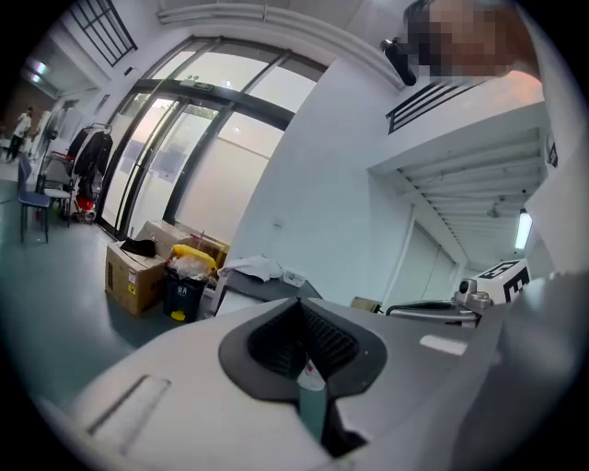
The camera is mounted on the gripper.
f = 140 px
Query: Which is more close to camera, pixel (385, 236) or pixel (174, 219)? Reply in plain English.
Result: Of pixel (385, 236) and pixel (174, 219), the lower depth value goes to pixel (174, 219).
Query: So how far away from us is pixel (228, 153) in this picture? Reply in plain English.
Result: Pixel (228, 153) sits 1.55 m from the camera.
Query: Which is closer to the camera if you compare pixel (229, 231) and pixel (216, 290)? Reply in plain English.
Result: Of pixel (229, 231) and pixel (216, 290), the shallower in depth is pixel (216, 290).
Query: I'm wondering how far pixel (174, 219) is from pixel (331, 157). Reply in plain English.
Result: Straight-line distance, pixel (331, 157) to pixel (174, 219): 2.09 m.
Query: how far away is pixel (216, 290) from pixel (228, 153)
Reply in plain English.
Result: The actual distance between pixel (228, 153) and pixel (216, 290) is close to 1.68 m.
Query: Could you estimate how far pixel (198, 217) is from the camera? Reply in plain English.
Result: Pixel (198, 217) appears at a camera distance of 1.52 m.
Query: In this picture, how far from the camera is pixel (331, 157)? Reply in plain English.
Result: The camera depth at pixel (331, 157) is 1.53 m.
